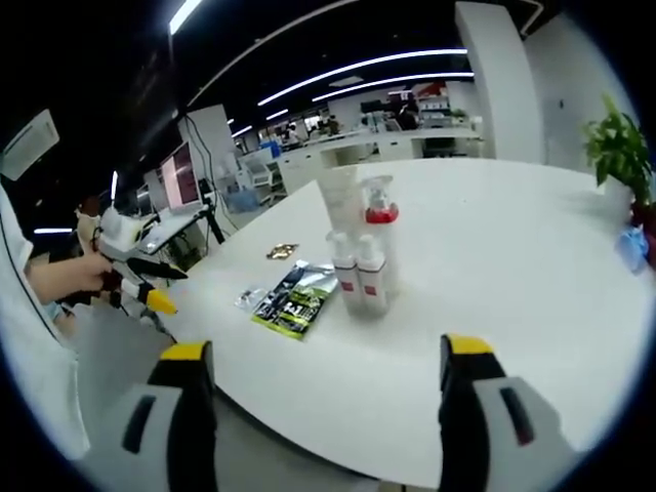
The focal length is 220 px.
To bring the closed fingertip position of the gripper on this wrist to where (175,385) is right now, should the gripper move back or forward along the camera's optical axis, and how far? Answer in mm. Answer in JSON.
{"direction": "back", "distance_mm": 71}

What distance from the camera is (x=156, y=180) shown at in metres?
3.391

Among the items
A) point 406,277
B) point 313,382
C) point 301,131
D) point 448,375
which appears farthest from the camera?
point 301,131

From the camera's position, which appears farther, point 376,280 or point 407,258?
point 407,258

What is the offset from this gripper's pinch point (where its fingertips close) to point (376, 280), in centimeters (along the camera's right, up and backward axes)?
(4.6, 1.5, -11.1)

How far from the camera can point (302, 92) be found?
452.0 cm

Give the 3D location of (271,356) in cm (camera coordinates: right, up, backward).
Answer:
(-7.4, -15.1, -25.7)

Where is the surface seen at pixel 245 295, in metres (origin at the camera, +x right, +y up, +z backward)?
(-0.157, -0.100, -0.392)

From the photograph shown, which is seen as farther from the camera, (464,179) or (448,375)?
(464,179)

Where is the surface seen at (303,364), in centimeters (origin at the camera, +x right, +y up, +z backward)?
(-2.7, -14.9, -23.7)

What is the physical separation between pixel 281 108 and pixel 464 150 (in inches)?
179.08

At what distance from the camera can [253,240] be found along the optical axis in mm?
613

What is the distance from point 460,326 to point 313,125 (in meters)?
5.788

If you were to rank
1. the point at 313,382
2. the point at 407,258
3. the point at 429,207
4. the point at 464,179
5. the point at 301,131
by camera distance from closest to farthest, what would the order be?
the point at 313,382 < the point at 407,258 < the point at 429,207 < the point at 464,179 < the point at 301,131

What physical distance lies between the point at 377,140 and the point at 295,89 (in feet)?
12.234

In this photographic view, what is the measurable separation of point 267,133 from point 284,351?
571.5cm

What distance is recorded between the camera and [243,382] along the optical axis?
0.737 ft

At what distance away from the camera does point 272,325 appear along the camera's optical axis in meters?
0.307

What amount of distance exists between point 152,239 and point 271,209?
0.481m

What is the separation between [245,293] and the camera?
1.303 feet

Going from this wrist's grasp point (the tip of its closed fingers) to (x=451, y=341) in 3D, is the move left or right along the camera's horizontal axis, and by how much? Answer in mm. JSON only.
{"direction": "right", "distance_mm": 50}

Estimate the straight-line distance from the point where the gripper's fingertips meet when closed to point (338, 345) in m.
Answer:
0.142

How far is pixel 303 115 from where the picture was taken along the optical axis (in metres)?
4.923

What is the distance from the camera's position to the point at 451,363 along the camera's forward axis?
0.071m

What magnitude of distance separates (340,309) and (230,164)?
4.338m

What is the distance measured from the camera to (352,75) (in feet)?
13.667

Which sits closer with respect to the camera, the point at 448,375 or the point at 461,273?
the point at 448,375
